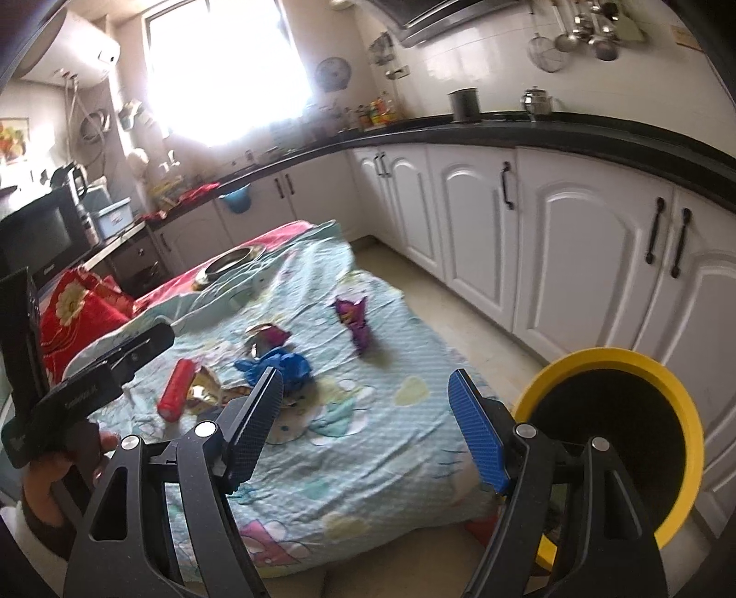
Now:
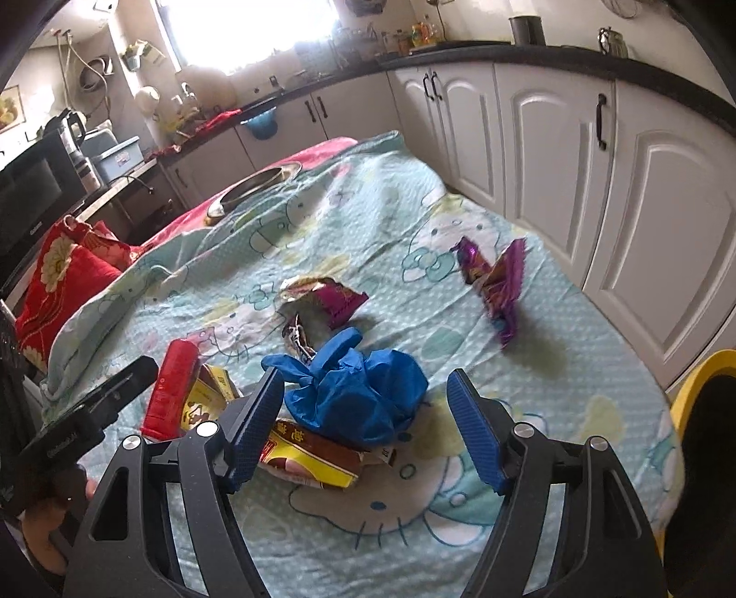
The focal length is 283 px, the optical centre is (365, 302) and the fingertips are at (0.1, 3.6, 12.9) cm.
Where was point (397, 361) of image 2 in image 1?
[295, 358]
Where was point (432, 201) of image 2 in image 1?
[340, 276]
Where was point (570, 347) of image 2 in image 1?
[399, 352]
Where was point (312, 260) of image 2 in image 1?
[266, 316]
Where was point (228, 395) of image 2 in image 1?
[218, 383]
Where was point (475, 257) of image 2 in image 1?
[346, 309]
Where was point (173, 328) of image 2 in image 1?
[176, 356]
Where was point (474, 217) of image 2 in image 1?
[363, 285]
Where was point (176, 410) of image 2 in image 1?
[184, 393]
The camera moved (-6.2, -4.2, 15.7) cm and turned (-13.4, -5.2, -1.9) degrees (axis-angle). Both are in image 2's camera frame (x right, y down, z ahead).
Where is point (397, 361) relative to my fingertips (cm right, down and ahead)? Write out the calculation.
In image 1: (295, 358)
Lens distortion: small
With the camera's turn undone = (295, 358) rotated by (13.4, 5.2, 1.9) degrees = (322, 289)
Shift in x = 322 - 397 = -75 px
Pixels from centre = 322 - 365 = -43 px
Depth = (focal length * move right - pixels from centre * move ahead) / shift = (283 * (-6.2) - (-43) * 15.7) / (-75) = (-1754.6 - (-675.1)) / (-75) = -1079.5 / (-75) = 14.4 cm
Right of the camera = (x - centre x) * depth / focal length = (397 - 365) * 14.4 / 283 = 1.6 cm
Down from the camera = (y - centre y) * depth / focal length = (361 - 302) * 14.4 / 283 = 3.0 cm
Offset = (right, down, depth) - fingertips = (1.6, 3.0, 14.4) - (0.1, 3.6, 12.9) = (1.5, -0.6, 1.5) cm
Would the fingertips close on that exact spot? no
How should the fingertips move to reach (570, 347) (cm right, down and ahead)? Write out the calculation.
In image 1: (399, 352)
Lens distortion: too large to triangulate
Depth by eye ~ 13.6 cm
Right of the camera ~ 12.3 cm
Down from the camera ~ 2.7 cm
Offset = (right, down, depth) - fingertips = (12.3, 2.7, 13.6) - (0.1, 3.6, 12.9) = (12.2, -0.9, 0.7) cm
Would the fingertips close on that exact spot? no
